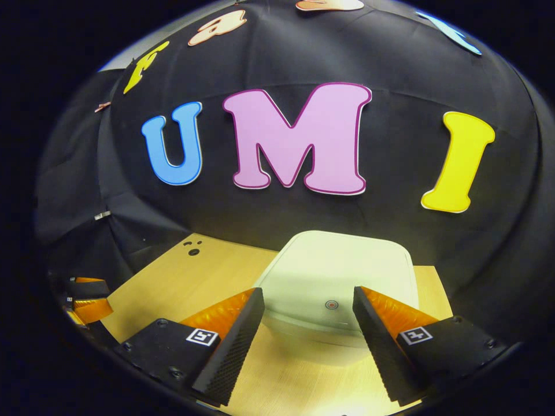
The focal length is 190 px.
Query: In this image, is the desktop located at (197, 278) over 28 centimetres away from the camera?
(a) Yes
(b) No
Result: (a) Yes
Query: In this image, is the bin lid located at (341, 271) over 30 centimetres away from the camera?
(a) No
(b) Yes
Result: (a) No
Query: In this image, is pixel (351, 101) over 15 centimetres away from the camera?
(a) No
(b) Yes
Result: (b) Yes
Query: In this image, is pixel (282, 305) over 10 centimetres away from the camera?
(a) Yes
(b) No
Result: (a) Yes
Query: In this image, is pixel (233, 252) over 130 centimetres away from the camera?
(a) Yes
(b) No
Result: (b) No
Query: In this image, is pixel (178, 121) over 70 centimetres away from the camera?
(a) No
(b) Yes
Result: (a) No
